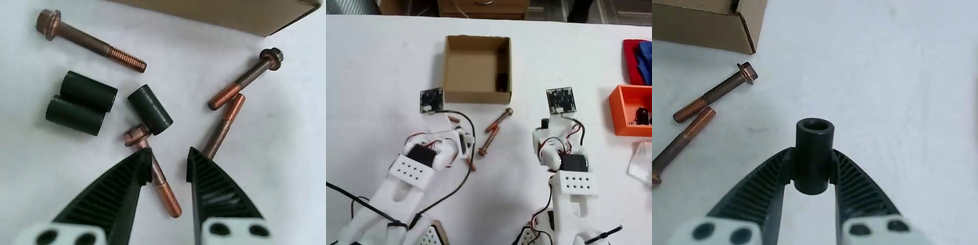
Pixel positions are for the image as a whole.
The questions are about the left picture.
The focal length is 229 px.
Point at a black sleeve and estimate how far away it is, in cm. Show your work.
Position in the image: (150, 108)
Edges: (136, 90), (164, 129)
Size in the image = sqrt((164 - 136)^2 + (129 - 90)^2) = 48 px
Physical size: about 3.4 cm
Depth = focal length * physical size / size in the image = 229 * 3.4 / 48 = 16.2 cm
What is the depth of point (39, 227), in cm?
7.3
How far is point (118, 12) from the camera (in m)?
0.175
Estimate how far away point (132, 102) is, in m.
0.166
